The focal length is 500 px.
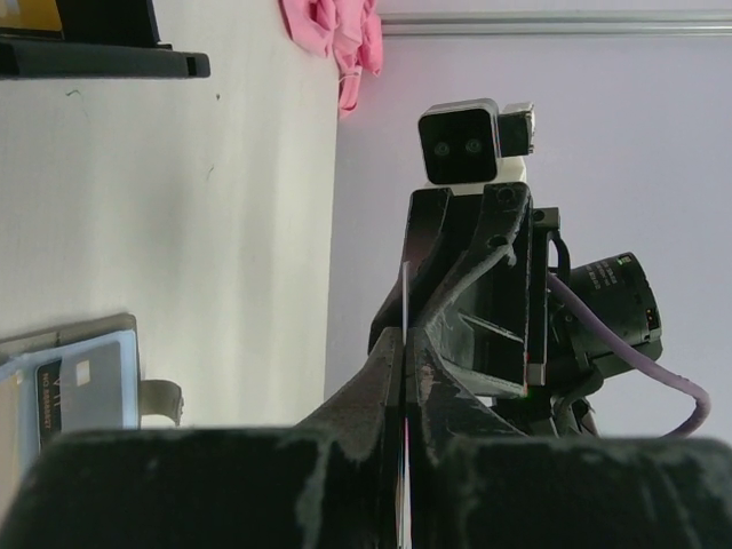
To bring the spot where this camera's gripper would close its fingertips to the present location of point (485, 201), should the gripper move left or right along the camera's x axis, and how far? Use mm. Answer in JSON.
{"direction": "right", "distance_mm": 45}

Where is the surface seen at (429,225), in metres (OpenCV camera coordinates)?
(0.031, -0.023, 0.235)

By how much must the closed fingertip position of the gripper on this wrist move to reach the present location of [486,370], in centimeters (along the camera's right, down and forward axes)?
(3.9, 2.2, 5.7)

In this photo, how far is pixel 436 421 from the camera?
0.079 meters

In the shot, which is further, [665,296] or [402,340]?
[665,296]

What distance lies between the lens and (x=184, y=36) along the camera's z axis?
0.344 meters

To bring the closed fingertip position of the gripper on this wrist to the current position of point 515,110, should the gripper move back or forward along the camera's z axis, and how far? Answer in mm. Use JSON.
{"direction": "forward", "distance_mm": 117}

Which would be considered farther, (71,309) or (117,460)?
(71,309)

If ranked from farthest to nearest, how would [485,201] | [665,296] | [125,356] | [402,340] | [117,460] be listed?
[665,296] → [125,356] → [485,201] → [402,340] → [117,460]

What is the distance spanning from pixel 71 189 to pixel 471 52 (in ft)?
2.341

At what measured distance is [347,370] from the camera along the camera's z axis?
81.0cm

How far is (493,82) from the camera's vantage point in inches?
31.14

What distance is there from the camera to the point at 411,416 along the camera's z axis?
3.32 inches

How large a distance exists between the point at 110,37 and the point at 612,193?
0.712 meters

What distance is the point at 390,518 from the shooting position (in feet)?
0.211

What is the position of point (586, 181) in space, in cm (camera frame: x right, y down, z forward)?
(34.8, -14.7, 75.0)

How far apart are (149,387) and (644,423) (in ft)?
2.270

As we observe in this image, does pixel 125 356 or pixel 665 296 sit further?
pixel 665 296

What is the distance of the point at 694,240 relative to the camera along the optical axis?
71.0 cm

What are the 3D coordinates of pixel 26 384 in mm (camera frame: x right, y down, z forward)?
(-141, 46, 219)

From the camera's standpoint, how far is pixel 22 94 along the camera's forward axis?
0.225 m

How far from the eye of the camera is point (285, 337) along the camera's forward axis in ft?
1.843

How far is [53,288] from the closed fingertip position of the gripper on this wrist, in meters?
0.185

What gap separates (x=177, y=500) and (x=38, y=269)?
0.799 feet

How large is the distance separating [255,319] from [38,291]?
0.249 metres

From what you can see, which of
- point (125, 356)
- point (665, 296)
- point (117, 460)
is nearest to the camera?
point (117, 460)

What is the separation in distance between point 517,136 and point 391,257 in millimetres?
546
